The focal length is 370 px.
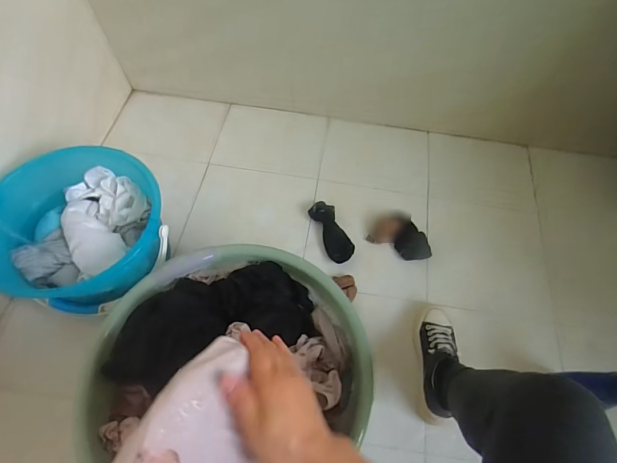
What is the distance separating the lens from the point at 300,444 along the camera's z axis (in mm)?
303

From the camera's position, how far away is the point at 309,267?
26.96 inches

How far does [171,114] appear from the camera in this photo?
3.680ft

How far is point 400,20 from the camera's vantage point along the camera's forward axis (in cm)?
106.7

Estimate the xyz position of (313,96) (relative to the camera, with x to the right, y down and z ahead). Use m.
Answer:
(0.020, -0.424, 1.161)

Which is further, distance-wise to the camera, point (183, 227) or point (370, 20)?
point (370, 20)

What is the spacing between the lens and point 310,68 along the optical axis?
1.119 metres

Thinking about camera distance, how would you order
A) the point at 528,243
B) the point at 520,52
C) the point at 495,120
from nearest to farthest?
the point at 528,243 < the point at 520,52 < the point at 495,120

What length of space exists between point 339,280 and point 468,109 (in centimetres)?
71.6

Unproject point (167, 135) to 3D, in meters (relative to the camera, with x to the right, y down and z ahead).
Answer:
(-0.399, -0.274, 1.080)

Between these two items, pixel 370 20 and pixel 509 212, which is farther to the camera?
pixel 370 20

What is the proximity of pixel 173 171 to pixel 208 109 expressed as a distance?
9.94 inches

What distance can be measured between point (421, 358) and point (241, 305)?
403 mm

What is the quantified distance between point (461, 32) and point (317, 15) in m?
0.417

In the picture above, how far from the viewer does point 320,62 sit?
43.85 inches

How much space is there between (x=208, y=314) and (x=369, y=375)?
0.290 metres

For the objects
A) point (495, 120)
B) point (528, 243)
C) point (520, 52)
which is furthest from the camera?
point (495, 120)

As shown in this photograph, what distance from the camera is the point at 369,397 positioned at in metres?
0.580

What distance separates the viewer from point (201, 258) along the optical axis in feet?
2.257

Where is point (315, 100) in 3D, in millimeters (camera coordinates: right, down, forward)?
(24, -412, 1166)

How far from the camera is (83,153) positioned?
82.1 centimetres

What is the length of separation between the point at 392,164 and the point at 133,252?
0.711 metres
